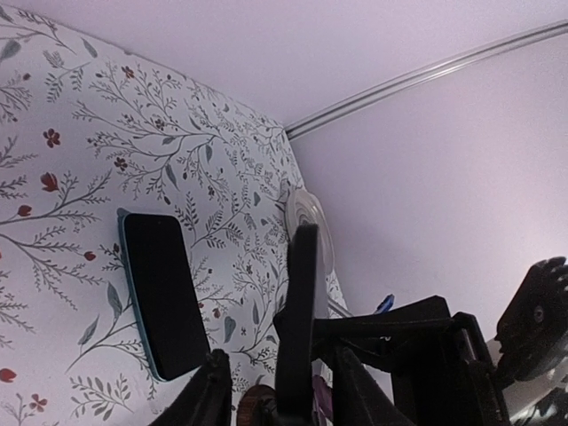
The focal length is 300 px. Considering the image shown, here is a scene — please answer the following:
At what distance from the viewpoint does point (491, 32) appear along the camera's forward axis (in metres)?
0.514

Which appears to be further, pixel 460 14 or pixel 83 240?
pixel 460 14

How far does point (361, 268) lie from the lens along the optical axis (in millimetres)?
747

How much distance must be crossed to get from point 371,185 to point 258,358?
526 millimetres

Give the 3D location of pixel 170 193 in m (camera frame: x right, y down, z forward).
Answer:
(-0.117, -0.016, 0.309)

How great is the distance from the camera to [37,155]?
17.7cm

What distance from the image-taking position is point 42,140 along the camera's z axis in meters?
0.183

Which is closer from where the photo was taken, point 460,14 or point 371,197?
point 460,14

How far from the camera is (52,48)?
0.665 feet

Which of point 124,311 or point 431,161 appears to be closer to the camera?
point 124,311

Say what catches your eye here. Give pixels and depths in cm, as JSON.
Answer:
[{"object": "phone", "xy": [297, 311], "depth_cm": 8.6}, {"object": "teal case", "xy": [160, 293], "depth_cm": 23.9}]

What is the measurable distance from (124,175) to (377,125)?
630mm

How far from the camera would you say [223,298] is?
12.83 inches

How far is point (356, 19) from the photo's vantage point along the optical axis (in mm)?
403

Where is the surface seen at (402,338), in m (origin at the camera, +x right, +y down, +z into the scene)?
(0.075, 0.080, 0.164)

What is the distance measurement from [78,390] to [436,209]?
74.1 cm

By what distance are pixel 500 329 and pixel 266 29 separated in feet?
1.396

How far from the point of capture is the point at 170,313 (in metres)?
0.240
